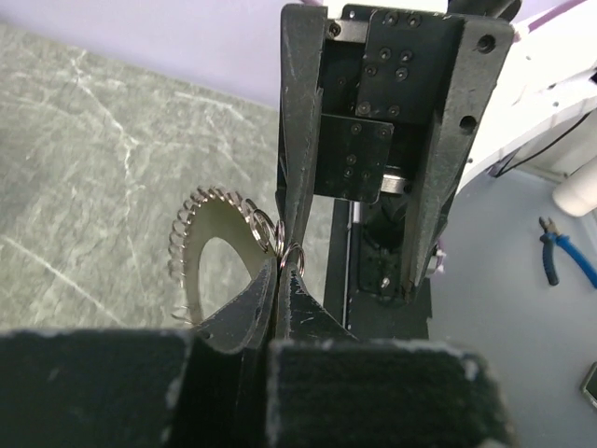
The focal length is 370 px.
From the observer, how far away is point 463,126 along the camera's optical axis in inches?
6.16

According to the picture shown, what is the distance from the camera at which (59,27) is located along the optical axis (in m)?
0.666

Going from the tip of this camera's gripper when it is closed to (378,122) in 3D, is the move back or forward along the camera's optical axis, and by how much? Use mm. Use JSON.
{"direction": "forward", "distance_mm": 33}

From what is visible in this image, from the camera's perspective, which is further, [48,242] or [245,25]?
[245,25]

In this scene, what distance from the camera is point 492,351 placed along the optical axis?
50.3cm

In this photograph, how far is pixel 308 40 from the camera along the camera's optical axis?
160 mm

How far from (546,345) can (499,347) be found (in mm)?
87

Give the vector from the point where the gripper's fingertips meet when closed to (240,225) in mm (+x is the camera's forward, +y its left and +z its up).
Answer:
(35, 23, 18)

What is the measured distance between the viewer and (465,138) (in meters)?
0.154

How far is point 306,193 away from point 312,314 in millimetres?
79

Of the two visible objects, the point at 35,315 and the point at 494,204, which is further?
the point at 494,204

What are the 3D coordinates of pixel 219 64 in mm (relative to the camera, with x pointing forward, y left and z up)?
(683, 146, 304)

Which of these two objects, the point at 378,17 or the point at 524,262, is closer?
the point at 378,17

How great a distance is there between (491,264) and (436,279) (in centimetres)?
12.3

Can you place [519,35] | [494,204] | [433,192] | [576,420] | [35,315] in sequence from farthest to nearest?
[494,204] > [576,420] > [35,315] > [519,35] > [433,192]

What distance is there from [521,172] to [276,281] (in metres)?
0.842

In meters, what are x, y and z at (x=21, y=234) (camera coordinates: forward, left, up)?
(0.428, 0.326, -0.010)

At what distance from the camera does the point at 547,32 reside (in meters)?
0.311

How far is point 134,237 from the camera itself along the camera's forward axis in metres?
0.464

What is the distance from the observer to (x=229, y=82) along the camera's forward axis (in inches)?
27.87

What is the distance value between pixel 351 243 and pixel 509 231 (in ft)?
1.066

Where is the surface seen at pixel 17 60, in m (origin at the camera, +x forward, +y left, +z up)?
(0.586, 0.454, 0.269)

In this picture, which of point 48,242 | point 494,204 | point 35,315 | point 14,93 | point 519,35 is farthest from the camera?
point 494,204

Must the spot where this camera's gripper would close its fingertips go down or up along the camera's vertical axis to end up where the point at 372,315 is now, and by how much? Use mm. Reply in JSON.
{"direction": "down", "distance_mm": 102}

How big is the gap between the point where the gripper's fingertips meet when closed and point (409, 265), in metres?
0.053

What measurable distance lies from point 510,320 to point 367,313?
235 mm

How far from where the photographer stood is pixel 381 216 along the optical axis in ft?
1.732
